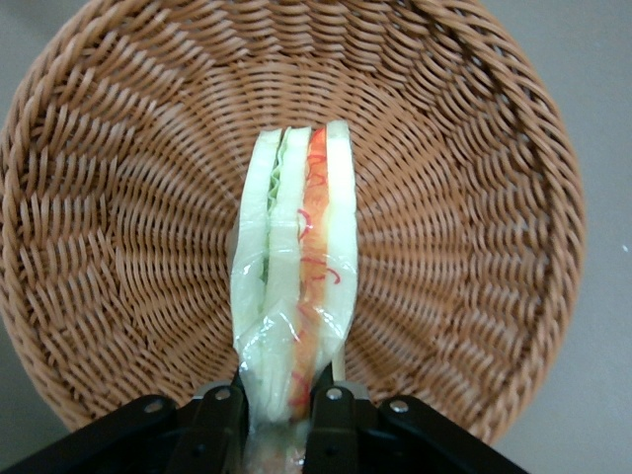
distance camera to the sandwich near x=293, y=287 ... 0.139 m
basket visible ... yes
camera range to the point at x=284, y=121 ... 0.216 m
